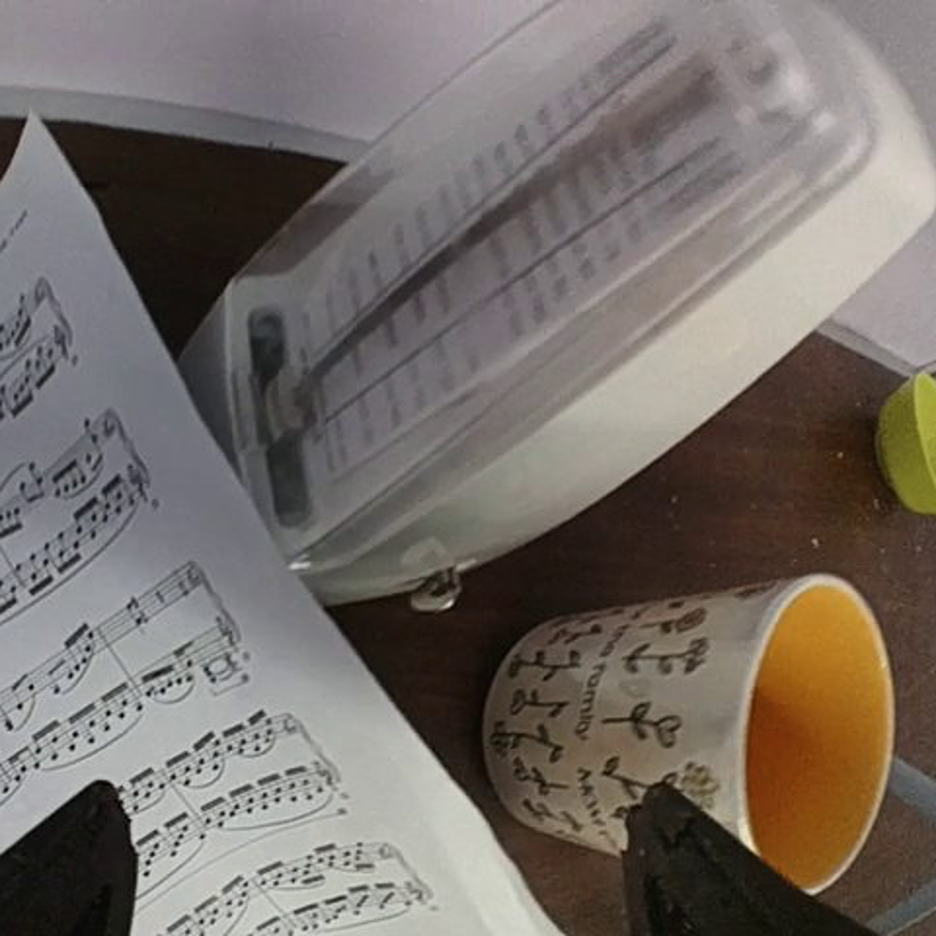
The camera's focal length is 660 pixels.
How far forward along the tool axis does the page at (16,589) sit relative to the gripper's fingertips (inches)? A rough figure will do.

3 in ahead.

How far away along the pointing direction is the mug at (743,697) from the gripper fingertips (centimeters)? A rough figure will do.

Looks like 3 cm.

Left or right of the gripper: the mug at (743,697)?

Easy: right.

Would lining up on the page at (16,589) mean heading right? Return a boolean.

false

